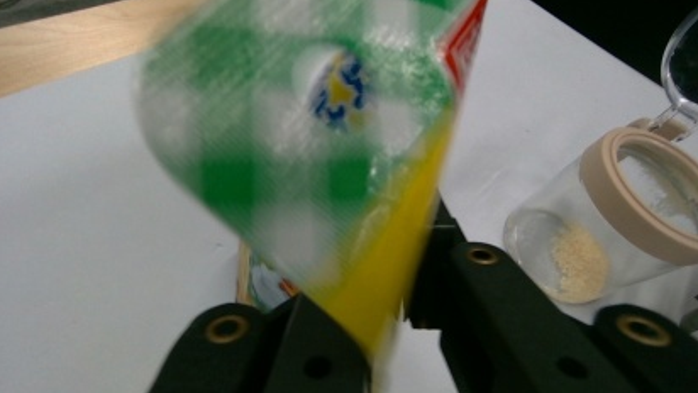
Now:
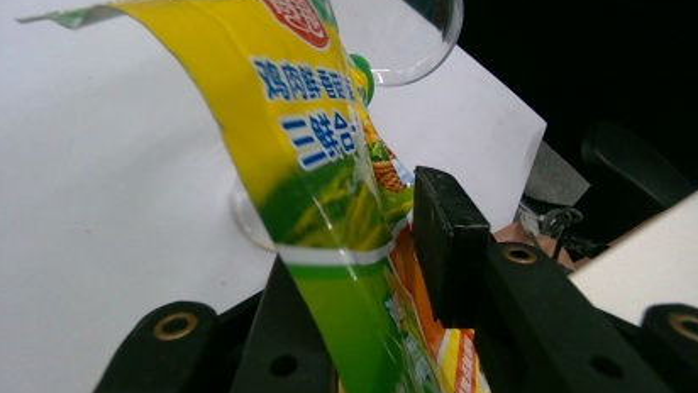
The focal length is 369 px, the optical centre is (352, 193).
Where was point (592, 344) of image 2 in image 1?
on the gripper
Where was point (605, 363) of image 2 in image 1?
on the gripper
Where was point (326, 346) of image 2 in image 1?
on the gripper
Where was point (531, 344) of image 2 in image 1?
on the gripper
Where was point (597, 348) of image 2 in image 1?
on the gripper
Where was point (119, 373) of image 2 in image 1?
on the gripper
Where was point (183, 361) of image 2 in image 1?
on the gripper
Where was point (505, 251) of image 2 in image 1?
on the gripper
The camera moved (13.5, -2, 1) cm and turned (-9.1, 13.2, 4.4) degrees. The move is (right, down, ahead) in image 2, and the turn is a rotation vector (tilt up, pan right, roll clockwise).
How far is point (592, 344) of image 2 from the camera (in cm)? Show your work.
Same point in image 1: it moves with the camera, so can't triangulate
Depth by eye ~ 5.3 cm
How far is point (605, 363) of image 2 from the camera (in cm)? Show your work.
Same point in image 1: it moves with the camera, so can't triangulate
Depth by eye ~ 5.1 cm
